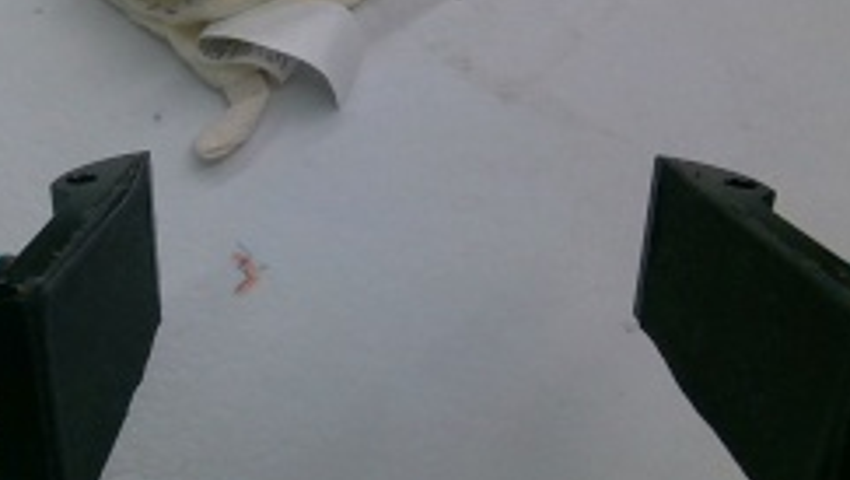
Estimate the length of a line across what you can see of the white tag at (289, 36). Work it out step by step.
Actual span ~ 3.8 cm
Opposite edges: (233, 17), (359, 61)
Apparent span = sqrt((359 - 233)**2 + (61 - 17)**2) = 133 px
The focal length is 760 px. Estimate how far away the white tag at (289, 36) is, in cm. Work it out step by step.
Distance from the camera = focal length * actual span / apparent span = 760 * 3.8 / 133 = 21.7 cm
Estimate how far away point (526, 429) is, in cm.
15.6
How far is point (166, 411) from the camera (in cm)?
15.4
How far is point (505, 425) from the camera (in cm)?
15.6
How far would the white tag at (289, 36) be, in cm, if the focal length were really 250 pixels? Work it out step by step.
Distance from the camera = focal length * actual span / apparent span = 250 * 3.8 / 133 = 7.1 cm
